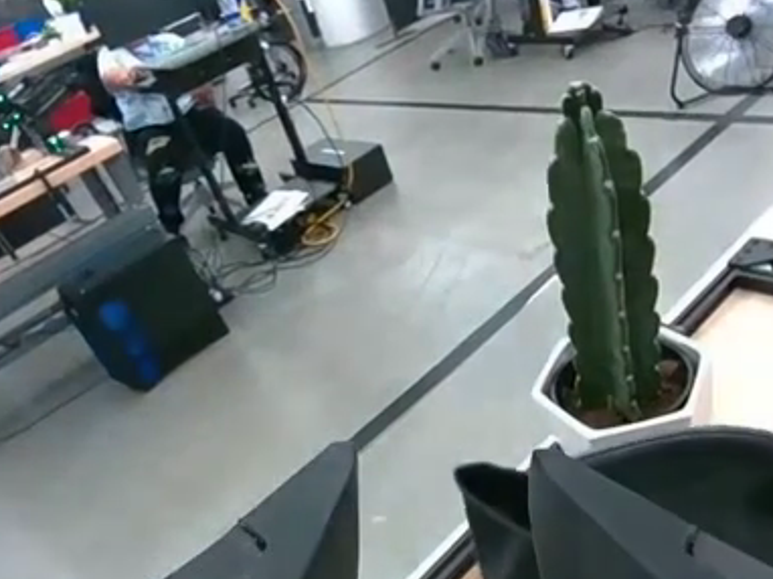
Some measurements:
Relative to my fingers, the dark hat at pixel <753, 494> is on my right.
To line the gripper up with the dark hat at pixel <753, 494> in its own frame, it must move 10 centimeters down.
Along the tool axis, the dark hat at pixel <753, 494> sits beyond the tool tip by 16 centimeters.
